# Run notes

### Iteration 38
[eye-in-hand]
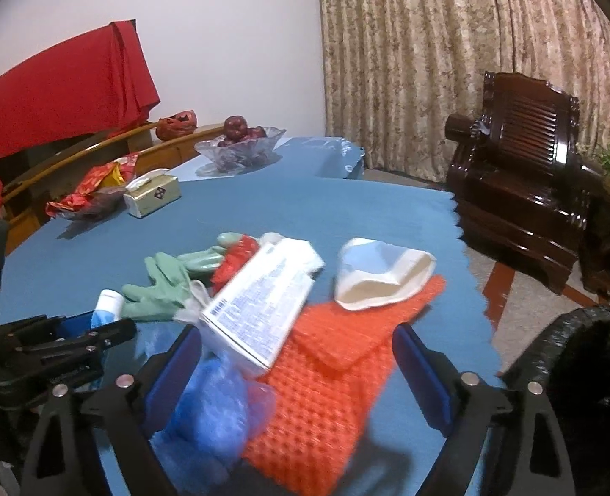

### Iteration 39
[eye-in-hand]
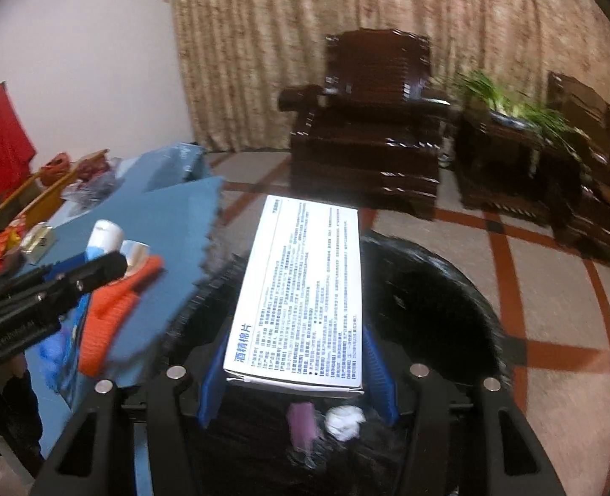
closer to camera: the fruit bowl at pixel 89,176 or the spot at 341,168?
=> the fruit bowl at pixel 89,176
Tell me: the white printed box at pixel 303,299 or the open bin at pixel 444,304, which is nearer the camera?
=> the white printed box
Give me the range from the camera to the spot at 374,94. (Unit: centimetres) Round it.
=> 144 cm
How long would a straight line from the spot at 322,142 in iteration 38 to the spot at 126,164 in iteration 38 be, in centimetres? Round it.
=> 67 cm
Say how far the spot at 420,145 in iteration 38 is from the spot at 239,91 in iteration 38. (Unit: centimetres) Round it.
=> 151 cm
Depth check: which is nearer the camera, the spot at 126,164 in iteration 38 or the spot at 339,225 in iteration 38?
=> the spot at 339,225 in iteration 38
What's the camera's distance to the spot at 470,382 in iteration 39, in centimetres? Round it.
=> 20 cm
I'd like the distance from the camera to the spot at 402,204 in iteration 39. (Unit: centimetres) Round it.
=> 128 cm
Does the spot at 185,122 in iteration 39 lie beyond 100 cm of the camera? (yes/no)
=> yes
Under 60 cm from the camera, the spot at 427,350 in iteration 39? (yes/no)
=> yes
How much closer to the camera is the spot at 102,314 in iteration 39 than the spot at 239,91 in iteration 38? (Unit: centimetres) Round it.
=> 143 cm
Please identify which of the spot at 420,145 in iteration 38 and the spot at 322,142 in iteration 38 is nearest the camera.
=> the spot at 322,142 in iteration 38
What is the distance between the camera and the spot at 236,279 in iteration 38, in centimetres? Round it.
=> 18 cm
